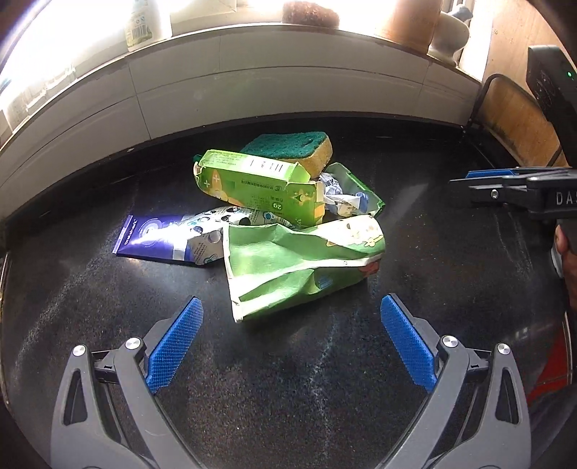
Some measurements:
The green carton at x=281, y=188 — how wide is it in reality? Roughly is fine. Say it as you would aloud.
five centimetres

